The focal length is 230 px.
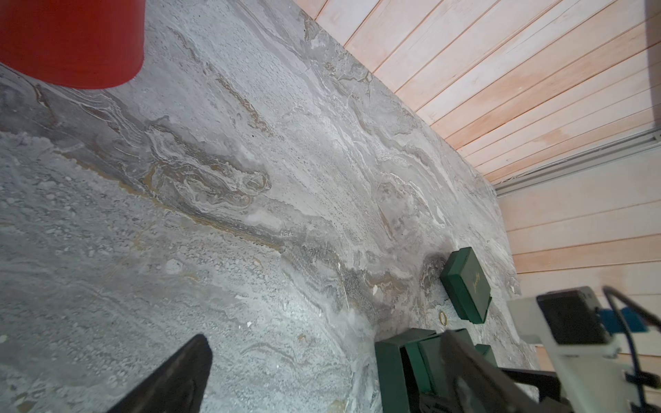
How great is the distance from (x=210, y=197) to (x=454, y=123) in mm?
570

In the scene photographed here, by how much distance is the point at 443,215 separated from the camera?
0.46 m

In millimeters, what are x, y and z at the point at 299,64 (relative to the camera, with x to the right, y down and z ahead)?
(-33, -182, 308)

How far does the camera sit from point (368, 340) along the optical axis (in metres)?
0.25

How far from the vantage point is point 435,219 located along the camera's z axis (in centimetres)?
43.2

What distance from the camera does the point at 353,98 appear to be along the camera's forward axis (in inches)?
14.47

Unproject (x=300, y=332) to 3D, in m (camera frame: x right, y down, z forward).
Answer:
(-0.021, 0.103, 0.209)

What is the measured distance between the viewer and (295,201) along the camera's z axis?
9.63 inches

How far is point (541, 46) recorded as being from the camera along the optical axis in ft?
1.33

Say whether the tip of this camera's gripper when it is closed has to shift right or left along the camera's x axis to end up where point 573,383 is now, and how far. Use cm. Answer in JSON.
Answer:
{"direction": "right", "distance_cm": 14.9}

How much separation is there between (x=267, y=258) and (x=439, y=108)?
1.654 ft

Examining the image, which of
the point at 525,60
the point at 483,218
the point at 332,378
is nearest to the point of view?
the point at 332,378

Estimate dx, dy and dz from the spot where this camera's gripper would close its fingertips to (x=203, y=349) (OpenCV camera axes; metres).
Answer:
(-0.047, -0.001, -0.006)

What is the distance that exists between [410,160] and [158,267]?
1.332ft

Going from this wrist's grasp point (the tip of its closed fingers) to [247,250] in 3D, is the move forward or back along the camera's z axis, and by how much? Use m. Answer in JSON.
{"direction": "forward", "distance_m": 0.104}

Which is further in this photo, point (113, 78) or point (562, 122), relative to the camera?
point (562, 122)

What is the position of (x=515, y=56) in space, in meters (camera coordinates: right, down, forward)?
(0.348, -0.264, 0.421)

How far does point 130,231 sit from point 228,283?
0.238 ft

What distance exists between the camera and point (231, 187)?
20.6cm

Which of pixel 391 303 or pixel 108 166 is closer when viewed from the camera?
pixel 108 166

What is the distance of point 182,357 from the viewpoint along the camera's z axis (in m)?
0.08

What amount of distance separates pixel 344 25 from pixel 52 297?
1.489 feet

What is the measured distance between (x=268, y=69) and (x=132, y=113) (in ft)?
0.50

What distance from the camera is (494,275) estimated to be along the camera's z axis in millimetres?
538

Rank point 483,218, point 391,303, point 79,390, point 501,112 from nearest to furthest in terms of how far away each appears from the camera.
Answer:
point 79,390, point 391,303, point 501,112, point 483,218

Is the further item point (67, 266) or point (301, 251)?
point (301, 251)

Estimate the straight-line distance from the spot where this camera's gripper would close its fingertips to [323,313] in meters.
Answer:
0.14
